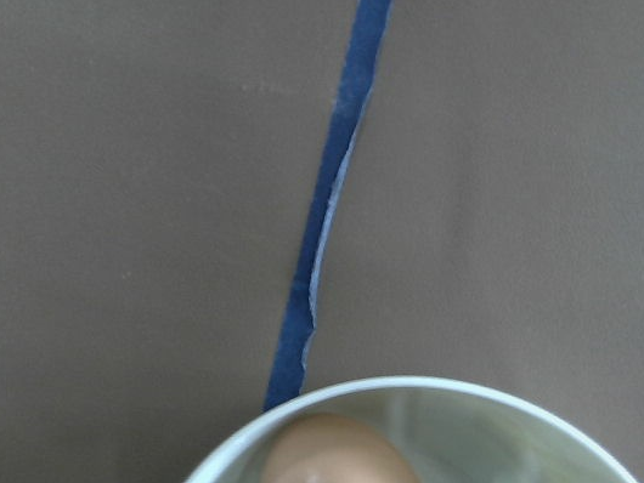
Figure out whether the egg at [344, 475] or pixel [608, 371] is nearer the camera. Pretty sure it's the egg at [344, 475].
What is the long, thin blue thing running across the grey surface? It looks like a strip of blue tape with one edge lifting.
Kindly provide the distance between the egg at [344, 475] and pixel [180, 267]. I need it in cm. About 7.9 centimetres apart.
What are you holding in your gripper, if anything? Nothing that can be seen.
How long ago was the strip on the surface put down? I can't tell from the photo when the strip was put down.
